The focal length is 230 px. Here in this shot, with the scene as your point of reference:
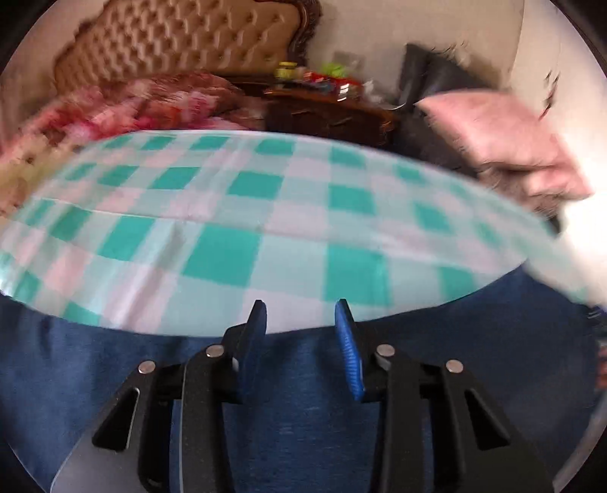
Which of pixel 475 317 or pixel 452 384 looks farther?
pixel 475 317

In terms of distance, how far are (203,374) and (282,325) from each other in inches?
3.64

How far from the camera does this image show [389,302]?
0.173 m

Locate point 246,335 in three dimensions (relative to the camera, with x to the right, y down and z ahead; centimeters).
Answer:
(-2.1, 3.3, 8.5)

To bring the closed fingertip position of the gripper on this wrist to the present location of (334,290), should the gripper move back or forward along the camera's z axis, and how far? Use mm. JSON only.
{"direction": "forward", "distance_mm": 45}

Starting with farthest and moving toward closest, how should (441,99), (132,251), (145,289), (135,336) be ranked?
(441,99) → (132,251) → (145,289) → (135,336)

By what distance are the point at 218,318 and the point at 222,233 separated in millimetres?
83

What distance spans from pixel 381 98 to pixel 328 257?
1.110 m

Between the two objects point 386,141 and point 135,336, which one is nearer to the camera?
point 135,336

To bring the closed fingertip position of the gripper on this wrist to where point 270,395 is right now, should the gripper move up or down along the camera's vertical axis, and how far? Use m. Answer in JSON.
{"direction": "down", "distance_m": 0.045}

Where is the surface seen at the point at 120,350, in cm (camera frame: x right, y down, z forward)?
(-12.0, 6.7, 10.9)

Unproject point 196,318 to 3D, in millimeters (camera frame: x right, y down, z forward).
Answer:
(-73, 48, 145)

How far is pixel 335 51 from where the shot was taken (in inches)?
36.51

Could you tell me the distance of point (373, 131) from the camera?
88.1 centimetres

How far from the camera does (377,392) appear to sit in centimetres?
6.1

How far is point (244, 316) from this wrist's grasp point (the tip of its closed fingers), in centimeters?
4.6

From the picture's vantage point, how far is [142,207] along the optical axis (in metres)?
0.215

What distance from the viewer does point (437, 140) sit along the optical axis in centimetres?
64.8

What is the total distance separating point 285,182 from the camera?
270mm

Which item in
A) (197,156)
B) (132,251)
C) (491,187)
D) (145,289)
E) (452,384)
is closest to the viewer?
(452,384)

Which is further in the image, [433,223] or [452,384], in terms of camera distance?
[433,223]

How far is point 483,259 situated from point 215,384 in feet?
1.003

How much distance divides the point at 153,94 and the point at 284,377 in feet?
3.177

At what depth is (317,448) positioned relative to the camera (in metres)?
0.090

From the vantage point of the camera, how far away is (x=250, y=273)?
0.178 meters

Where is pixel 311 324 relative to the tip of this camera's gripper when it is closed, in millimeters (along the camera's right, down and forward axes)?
(7, 16, 24)
